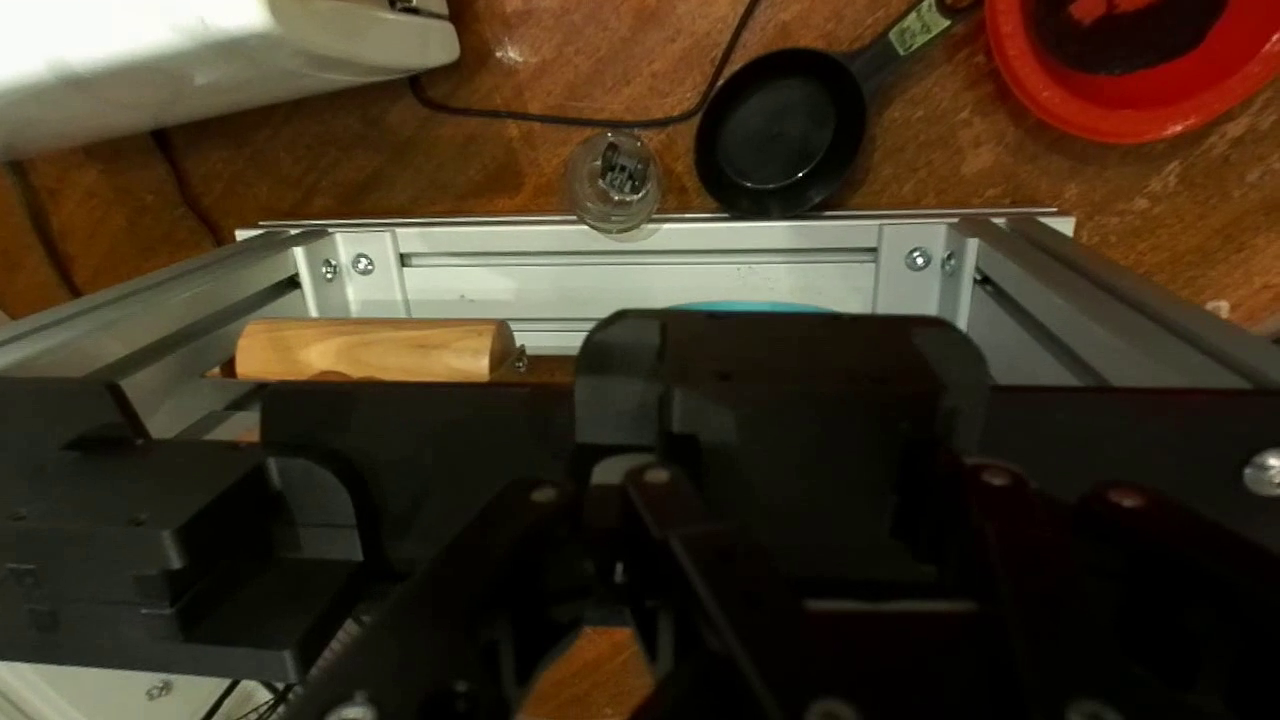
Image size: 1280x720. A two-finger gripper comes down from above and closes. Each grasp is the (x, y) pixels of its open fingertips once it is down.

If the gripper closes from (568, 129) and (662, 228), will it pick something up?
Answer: Yes

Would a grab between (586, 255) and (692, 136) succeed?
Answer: No

